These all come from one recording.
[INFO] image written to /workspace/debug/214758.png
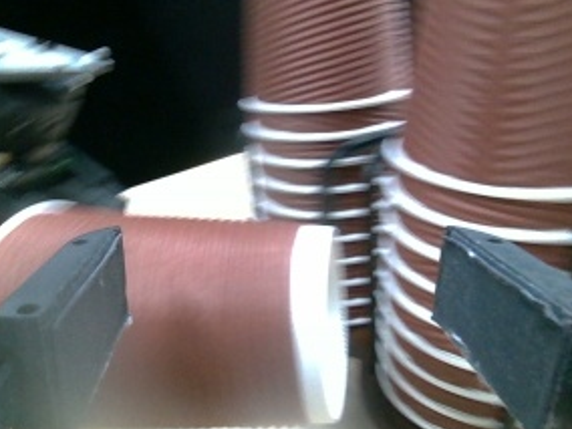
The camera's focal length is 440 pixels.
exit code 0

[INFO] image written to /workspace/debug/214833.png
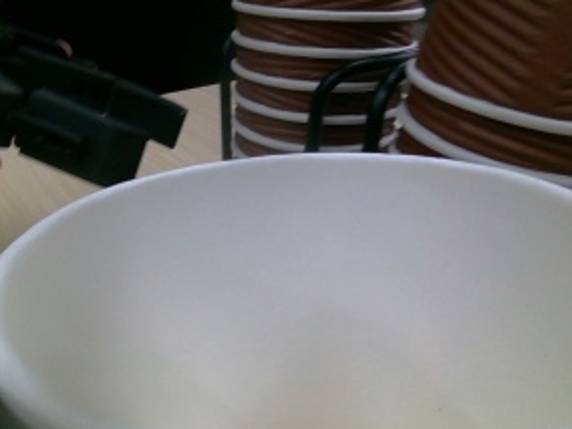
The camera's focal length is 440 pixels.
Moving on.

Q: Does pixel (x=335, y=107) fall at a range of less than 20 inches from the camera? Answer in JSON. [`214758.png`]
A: {"estimate": true}
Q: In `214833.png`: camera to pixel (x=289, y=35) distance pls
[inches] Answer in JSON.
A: {"estimate_in": 7.2}
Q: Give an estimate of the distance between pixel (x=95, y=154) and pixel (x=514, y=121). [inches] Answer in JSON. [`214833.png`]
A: {"estimate_in": 4.9}
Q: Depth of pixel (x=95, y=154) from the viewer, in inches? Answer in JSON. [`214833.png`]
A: {"estimate_in": 5.5}
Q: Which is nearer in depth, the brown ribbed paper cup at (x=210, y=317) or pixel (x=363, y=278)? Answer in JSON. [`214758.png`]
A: {"estimate": "brown ribbed paper cup at (x=210, y=317)"}
